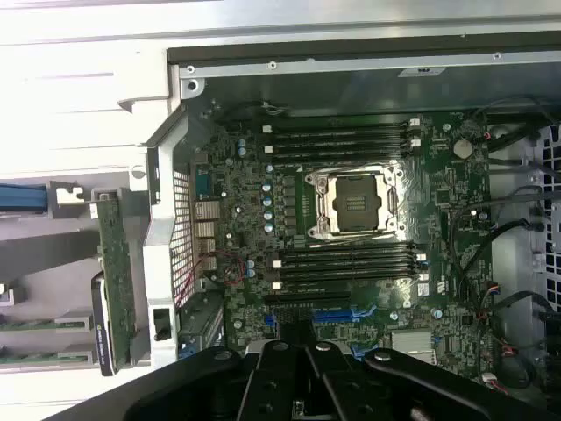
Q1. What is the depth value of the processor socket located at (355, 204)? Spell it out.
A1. three hundred fifty-seven millimetres

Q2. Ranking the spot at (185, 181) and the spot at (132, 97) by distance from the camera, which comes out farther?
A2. the spot at (185, 181)

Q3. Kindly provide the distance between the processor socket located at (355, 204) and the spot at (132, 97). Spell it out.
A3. two hundred thirty-one millimetres

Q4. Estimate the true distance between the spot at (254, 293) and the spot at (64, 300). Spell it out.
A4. two hundred nine millimetres

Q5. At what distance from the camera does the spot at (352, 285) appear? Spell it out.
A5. three hundred sixty-one millimetres

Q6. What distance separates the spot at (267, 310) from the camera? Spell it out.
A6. three hundred sixty-three millimetres

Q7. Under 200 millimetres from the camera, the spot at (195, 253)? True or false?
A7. false

